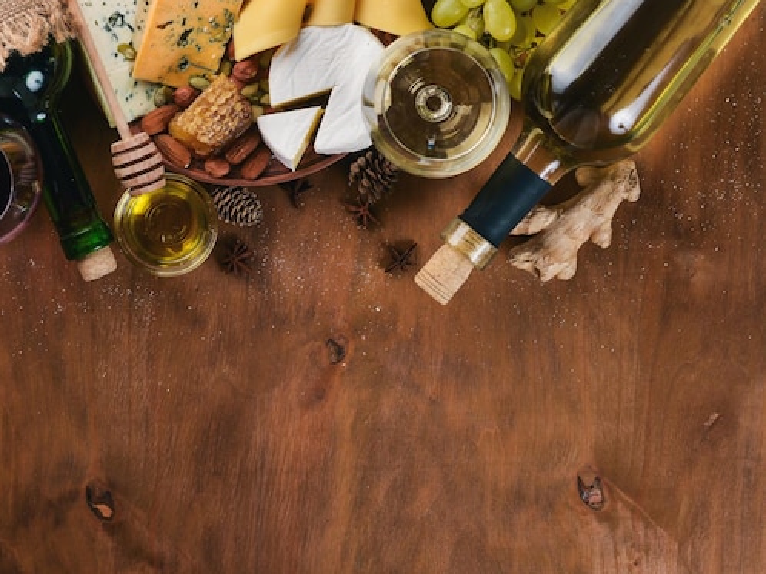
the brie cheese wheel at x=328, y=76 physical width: 0.080 m
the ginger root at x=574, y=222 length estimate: 0.099 m
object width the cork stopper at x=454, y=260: 0.025 m
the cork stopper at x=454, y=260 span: 0.047 m
